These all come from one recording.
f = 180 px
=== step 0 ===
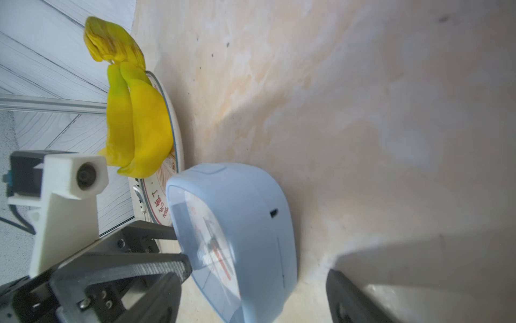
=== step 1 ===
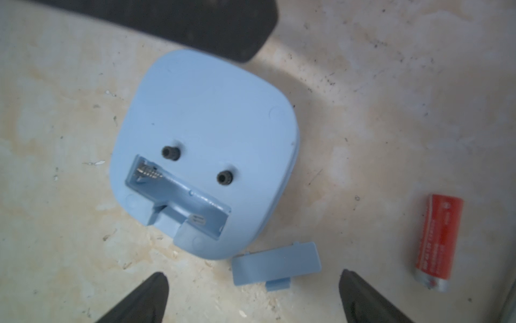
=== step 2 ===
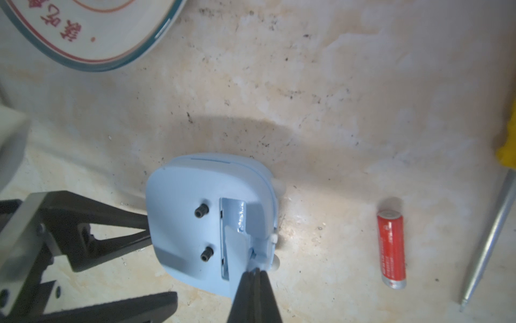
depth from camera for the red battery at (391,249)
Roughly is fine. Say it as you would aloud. Eleven centimetres.
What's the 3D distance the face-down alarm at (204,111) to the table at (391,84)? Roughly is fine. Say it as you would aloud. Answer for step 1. Eleven centimetres.
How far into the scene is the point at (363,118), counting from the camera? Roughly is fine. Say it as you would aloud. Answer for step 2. Eleven centimetres.
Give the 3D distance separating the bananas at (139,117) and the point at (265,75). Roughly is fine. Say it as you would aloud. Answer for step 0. Fourteen centimetres.
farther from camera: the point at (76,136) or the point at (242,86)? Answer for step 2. The point at (76,136).
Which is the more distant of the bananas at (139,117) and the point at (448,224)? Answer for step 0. The bananas at (139,117).
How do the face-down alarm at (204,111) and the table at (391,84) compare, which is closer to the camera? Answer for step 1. The face-down alarm.
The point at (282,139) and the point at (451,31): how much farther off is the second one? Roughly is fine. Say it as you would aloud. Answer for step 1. Two centimetres.
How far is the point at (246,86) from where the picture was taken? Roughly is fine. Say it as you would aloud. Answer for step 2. Twelve centimetres.
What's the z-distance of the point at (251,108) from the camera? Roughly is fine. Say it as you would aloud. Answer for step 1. Eight centimetres.
